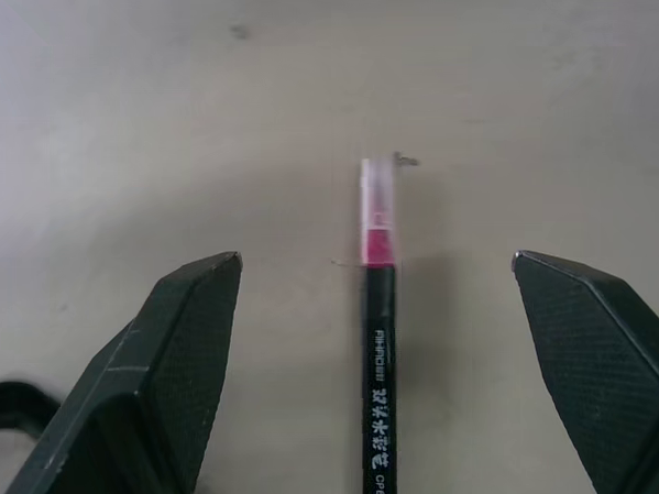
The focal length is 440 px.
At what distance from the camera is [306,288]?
0.450 feet

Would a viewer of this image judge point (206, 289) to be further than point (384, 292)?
No

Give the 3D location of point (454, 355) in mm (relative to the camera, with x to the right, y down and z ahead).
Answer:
(36, 31, 124)

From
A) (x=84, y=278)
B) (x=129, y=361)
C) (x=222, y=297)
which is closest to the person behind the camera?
(x=129, y=361)

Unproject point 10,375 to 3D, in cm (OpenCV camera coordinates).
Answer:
(-11.0, 4.5, 14.9)

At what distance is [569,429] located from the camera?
0.260ft

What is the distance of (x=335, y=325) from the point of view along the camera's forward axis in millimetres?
133

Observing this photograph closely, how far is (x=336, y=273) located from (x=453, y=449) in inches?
2.36

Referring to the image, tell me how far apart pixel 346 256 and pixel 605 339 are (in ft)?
0.26

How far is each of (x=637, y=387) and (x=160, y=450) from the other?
0.229ft

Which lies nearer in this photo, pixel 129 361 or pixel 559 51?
pixel 129 361

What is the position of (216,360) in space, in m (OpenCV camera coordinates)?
(-0.022, 0.022, 0.084)

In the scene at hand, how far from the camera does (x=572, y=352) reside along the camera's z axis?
0.255ft

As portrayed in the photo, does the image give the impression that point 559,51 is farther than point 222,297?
Yes

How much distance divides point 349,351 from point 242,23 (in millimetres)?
127

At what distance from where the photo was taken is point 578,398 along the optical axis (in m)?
0.08

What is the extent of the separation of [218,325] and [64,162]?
123 mm

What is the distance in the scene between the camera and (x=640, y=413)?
2.41 inches

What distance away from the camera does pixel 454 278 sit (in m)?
0.13

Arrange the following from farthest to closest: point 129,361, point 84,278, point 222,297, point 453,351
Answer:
point 84,278 → point 453,351 → point 222,297 → point 129,361

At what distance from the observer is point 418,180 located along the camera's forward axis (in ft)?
0.44

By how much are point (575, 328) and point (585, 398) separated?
12 mm

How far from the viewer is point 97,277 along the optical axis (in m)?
0.15
